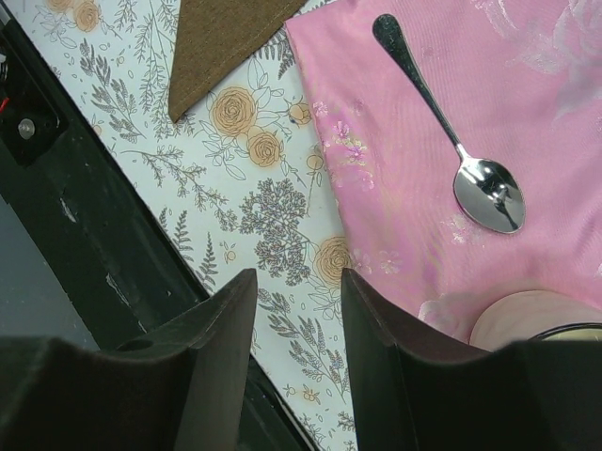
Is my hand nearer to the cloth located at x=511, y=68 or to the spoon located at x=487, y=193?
spoon
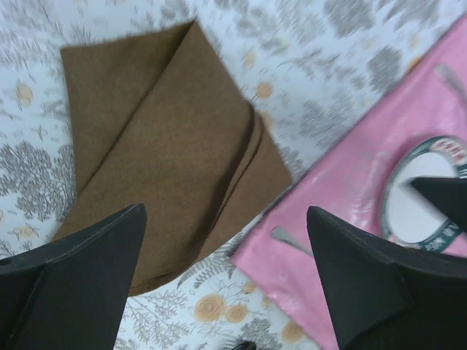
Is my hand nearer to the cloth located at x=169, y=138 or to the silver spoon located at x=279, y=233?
cloth
